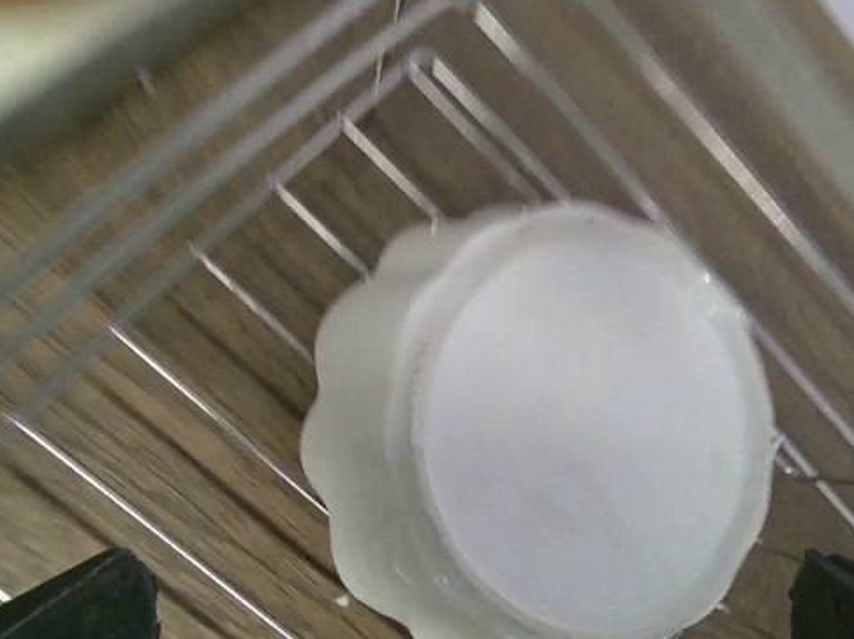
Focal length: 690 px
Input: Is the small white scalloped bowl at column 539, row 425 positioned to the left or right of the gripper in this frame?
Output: Right, no doubt.
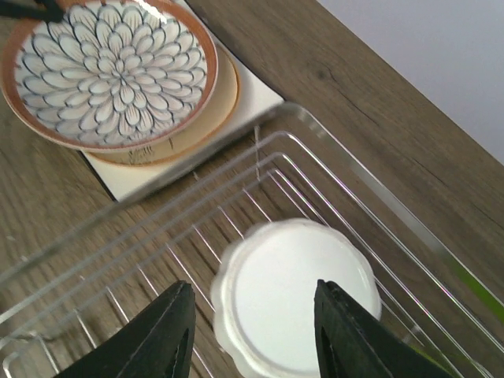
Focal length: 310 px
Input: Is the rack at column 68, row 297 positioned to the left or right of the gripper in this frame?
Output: Left, no doubt.
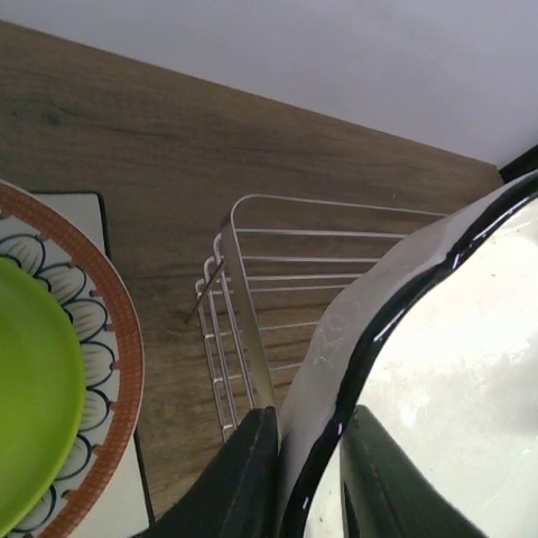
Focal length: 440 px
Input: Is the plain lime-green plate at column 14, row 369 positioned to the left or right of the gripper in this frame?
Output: Left, no doubt.
